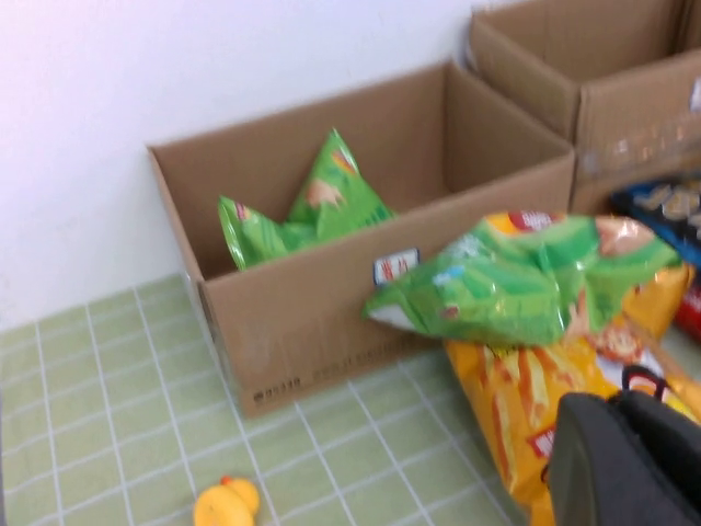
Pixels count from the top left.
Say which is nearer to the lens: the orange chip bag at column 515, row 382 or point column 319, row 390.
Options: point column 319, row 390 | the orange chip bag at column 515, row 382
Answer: the orange chip bag at column 515, row 382
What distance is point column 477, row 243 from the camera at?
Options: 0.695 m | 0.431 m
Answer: 0.431 m
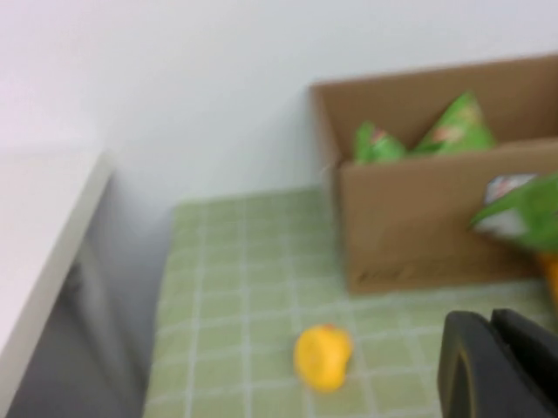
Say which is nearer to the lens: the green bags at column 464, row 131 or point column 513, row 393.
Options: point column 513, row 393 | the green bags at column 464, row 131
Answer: point column 513, row 393
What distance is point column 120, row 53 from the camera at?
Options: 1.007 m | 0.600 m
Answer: 0.600 m
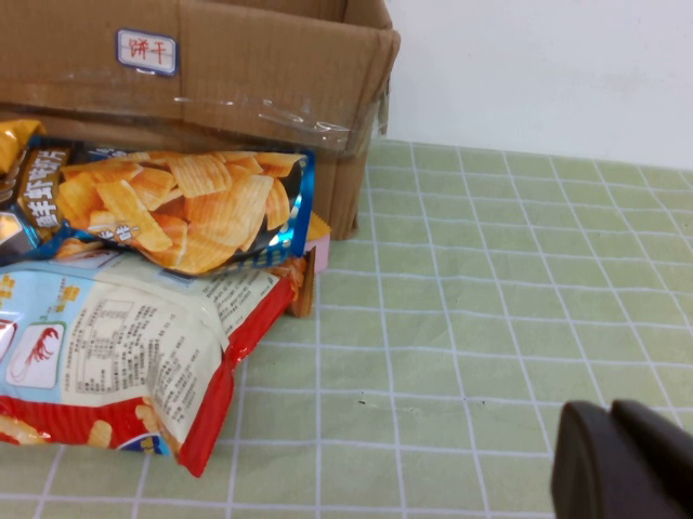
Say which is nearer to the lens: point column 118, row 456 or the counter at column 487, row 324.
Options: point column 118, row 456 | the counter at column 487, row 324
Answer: point column 118, row 456
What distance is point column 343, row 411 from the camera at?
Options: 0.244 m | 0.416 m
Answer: 0.416 m
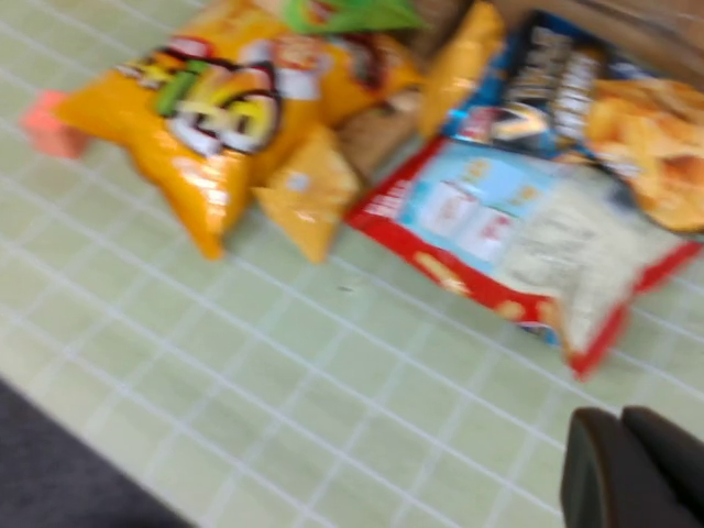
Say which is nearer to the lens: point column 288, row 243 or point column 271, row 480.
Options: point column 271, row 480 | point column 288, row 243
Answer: point column 271, row 480
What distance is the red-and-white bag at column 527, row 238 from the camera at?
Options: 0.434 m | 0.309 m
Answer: 0.434 m
